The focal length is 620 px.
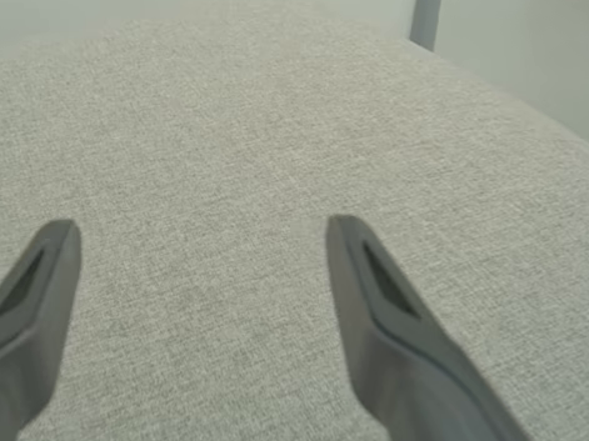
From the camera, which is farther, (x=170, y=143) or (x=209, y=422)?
(x=170, y=143)

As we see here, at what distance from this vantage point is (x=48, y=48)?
1.355ft

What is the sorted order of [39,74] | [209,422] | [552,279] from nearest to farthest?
[209,422], [552,279], [39,74]

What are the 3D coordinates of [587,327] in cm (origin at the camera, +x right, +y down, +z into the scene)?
(10.6, 3.9, 25.3)

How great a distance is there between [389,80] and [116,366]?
0.260 metres

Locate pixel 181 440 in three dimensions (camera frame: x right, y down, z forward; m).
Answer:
(-0.035, 0.069, 0.194)

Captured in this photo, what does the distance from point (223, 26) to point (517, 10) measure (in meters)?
1.892

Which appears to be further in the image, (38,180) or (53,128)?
(53,128)

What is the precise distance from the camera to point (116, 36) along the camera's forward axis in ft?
1.412

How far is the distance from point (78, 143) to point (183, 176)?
63 mm

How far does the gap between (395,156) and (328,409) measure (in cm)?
15.2

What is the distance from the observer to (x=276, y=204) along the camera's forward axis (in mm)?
283

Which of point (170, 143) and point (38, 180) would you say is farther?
point (170, 143)

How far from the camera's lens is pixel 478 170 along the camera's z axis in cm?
32.3

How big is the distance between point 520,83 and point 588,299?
157.8 cm

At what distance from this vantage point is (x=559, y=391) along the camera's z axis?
23.0 centimetres

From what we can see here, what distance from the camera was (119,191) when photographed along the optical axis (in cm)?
27.8

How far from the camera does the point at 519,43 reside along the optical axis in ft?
6.306

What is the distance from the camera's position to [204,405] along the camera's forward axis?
204 millimetres

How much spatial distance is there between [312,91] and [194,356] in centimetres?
20.4

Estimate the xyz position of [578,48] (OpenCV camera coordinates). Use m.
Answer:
(0.801, -0.497, 1.908)

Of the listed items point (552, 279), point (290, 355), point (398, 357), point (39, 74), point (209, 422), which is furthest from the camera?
point (39, 74)

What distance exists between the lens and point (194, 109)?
34.2 centimetres
